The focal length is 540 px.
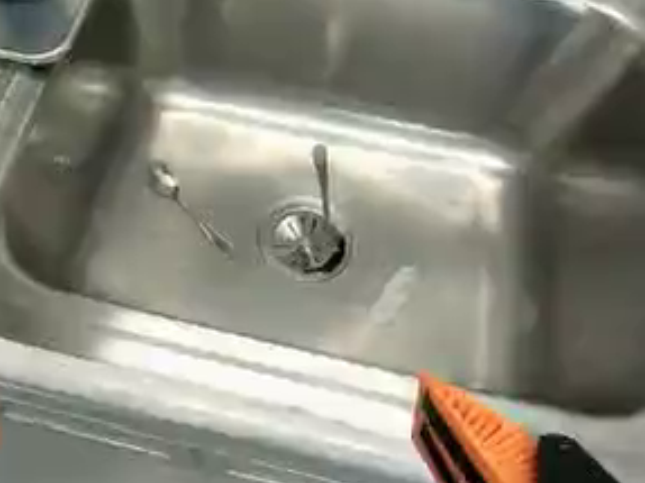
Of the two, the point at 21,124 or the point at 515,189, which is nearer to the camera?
the point at 21,124

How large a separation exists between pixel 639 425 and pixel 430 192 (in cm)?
37.8

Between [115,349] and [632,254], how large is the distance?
456 millimetres

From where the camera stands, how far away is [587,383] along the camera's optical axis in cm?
53.7

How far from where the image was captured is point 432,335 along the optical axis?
0.652 m

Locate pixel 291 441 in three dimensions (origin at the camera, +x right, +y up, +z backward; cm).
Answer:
(-2.2, -13.7, -36.4)

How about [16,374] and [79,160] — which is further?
[79,160]

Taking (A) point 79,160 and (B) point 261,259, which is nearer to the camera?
(A) point 79,160

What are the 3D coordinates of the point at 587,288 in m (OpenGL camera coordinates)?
(0.250, -0.048, -0.594)

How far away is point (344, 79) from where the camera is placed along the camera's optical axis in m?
0.696

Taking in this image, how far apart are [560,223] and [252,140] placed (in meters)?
0.369

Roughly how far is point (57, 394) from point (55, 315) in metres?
0.057

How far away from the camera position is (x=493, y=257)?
0.702 m

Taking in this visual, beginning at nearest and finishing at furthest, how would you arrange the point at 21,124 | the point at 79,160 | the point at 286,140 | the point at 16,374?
the point at 16,374
the point at 21,124
the point at 79,160
the point at 286,140

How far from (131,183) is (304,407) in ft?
1.307

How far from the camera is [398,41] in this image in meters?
0.647

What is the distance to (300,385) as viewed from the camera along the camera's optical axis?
14.82 inches

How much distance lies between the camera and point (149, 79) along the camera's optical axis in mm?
674

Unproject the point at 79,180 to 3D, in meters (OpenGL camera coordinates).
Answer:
(-0.259, 0.066, -0.540)

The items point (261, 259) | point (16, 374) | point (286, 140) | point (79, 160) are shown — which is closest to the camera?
point (16, 374)

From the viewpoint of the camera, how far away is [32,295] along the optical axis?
0.364 meters

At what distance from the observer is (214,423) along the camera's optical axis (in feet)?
1.173

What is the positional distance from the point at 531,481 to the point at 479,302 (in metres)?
0.556
